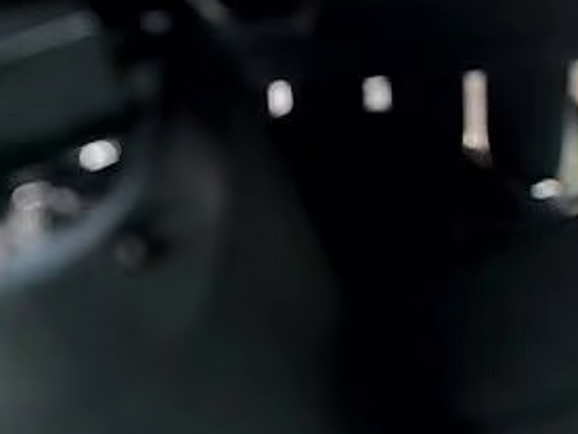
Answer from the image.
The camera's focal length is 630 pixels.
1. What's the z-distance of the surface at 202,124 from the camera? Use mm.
66 mm
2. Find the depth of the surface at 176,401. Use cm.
6.7 cm
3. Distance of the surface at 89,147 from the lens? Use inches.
2.6 in
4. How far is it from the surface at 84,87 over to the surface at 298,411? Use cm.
3.9 cm
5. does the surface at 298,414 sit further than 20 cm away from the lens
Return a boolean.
false
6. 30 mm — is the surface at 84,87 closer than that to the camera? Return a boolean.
false
